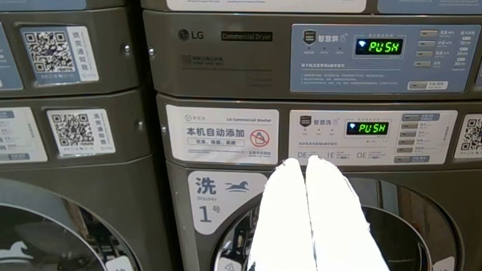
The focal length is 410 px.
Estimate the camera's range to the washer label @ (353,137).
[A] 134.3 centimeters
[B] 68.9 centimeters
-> B
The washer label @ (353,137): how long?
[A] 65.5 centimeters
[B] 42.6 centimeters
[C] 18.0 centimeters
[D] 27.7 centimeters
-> D
